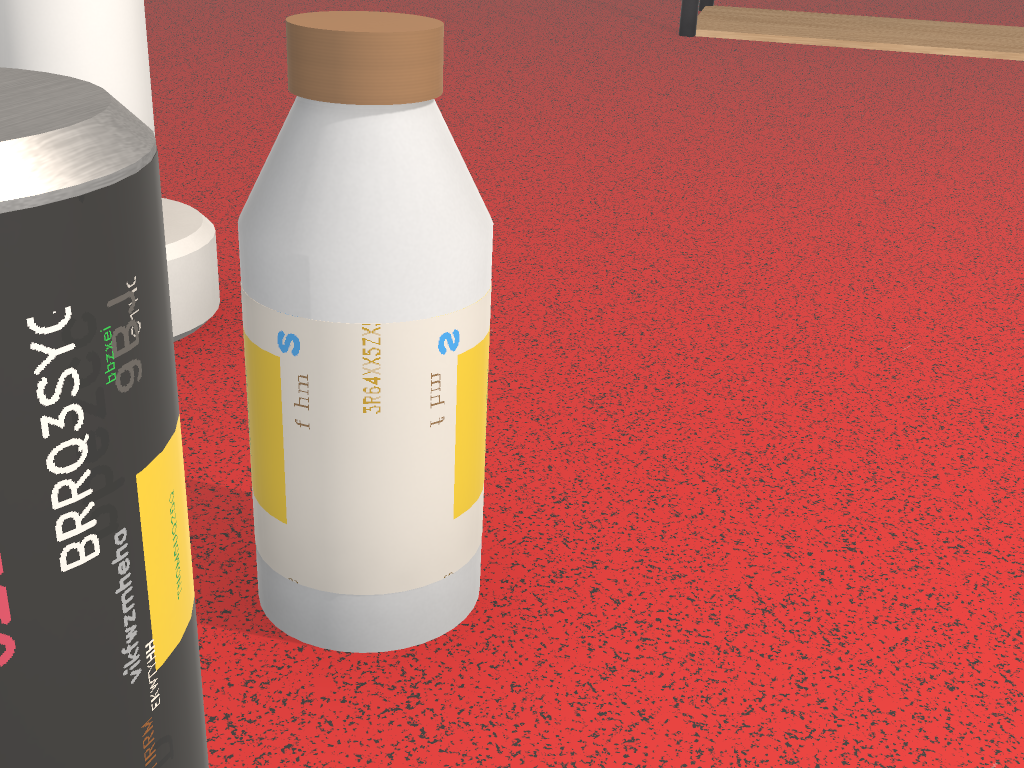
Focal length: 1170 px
In this picture, how far from the camera is the spot at pixel (402, 549) (cm)? Leave out the unit.
24

how far is it the spot at pixel (841, 397) to the bottle at (366, 343)
I need it in cm. Leave out the unit.
21

Need to know if the spot at pixel (129, 462) is further from the camera than the bottle at (366, 343). True or false?
false

How far is it from the spot at pixel (411, 88) over to the spot at pixel (260, 308) (cm)? Leave out the unit.
5

Is the spot at pixel (411, 88) at less than 30 centimeters from the camera? True or false?
true

